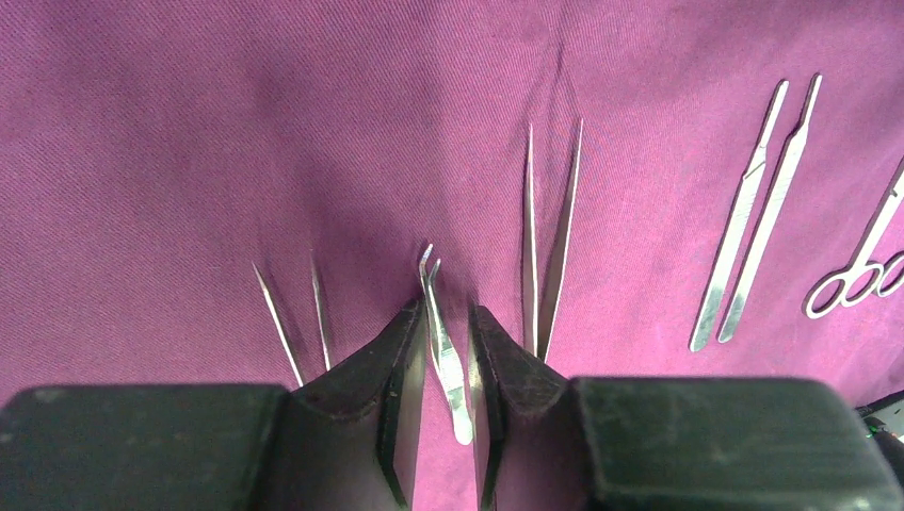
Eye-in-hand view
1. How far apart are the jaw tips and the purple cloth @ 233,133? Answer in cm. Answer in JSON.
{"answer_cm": 8.0}
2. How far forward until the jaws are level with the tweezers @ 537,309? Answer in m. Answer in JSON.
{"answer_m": 0.010}
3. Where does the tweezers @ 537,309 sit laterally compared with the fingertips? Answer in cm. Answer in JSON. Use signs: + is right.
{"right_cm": 3.3}
